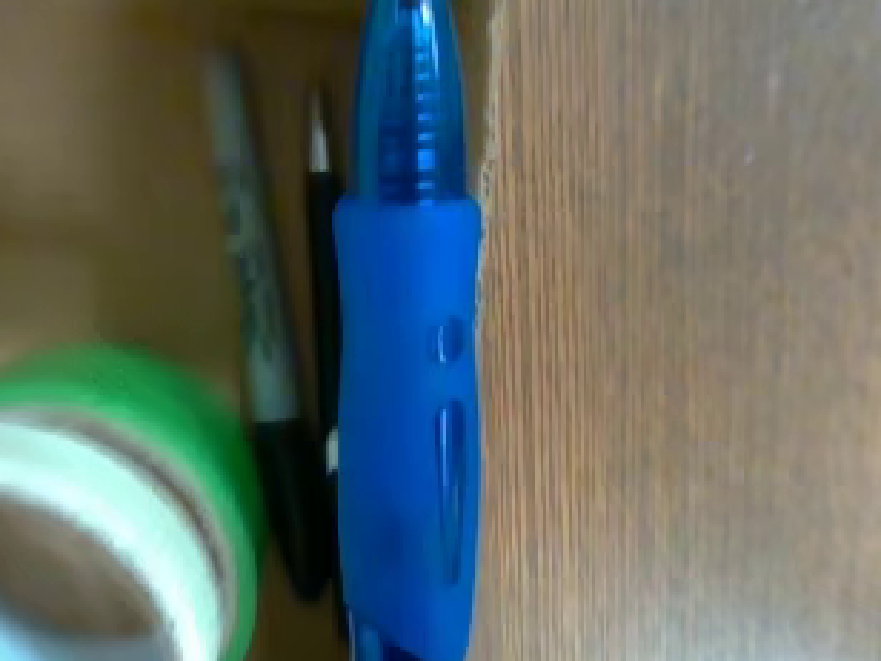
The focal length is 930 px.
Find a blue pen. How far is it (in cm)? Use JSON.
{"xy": [407, 218], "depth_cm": 8.3}
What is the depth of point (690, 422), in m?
0.252
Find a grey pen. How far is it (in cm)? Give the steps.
Location: (287, 453)
Edge pixels: (210, 60), (314, 596)
Size in the image = √((314 - 210)² + (596 - 60)²) = 546 px
Real size ≈ 13.4 cm
Depth = focal length × real size / size in the image = 930 × 13.4 / 546 = 22.8 cm
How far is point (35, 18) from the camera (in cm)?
20.9
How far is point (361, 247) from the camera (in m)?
0.085
